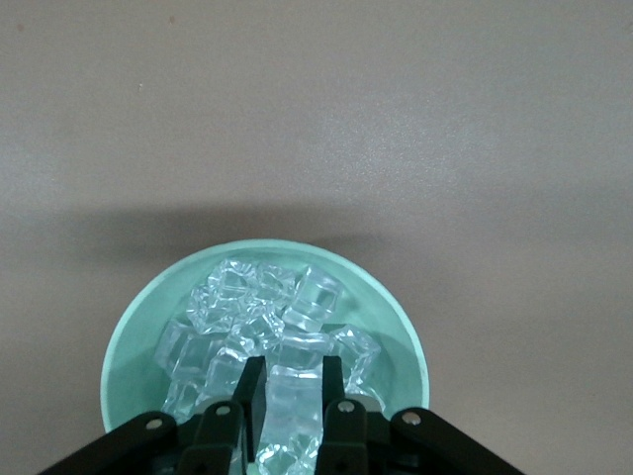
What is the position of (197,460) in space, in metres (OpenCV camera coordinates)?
(-0.028, 0.051, 0.088)

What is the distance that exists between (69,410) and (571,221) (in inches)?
11.67

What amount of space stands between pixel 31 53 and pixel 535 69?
25.5 cm

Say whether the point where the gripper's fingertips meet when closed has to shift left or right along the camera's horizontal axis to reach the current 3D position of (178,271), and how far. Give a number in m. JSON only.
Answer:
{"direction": "left", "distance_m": 0.046}

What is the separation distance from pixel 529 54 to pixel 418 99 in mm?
61

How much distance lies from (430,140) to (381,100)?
0.108ft

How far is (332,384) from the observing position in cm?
13.4

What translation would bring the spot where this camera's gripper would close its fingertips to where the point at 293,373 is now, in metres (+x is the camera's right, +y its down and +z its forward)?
(-0.002, 0.006, 0.022)

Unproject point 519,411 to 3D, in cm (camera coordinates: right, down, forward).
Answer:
(11.6, 10.0, 21.9)

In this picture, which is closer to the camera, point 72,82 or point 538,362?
point 72,82

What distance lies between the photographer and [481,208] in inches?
8.03

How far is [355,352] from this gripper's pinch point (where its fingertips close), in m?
0.039

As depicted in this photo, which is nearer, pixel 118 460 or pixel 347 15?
pixel 118 460

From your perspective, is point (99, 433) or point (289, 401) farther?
point (99, 433)

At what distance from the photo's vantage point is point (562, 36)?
194 millimetres

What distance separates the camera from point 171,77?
19.2 cm

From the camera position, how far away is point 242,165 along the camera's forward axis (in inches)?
7.80

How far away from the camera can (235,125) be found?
0.196 m

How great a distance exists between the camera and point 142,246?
202mm

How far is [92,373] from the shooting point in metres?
0.210

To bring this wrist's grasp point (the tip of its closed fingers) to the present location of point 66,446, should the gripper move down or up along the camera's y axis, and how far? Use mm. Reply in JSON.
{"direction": "down", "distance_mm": 58}

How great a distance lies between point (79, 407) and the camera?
0.212m

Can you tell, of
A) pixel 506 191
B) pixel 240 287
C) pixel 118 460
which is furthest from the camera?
pixel 506 191

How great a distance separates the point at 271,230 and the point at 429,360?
114mm

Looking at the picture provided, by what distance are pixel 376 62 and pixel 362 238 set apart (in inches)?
3.55

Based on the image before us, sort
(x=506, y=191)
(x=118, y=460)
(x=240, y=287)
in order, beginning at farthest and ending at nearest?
1. (x=506, y=191)
2. (x=240, y=287)
3. (x=118, y=460)

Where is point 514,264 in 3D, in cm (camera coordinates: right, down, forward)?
(10.7, 1.4, 20.8)
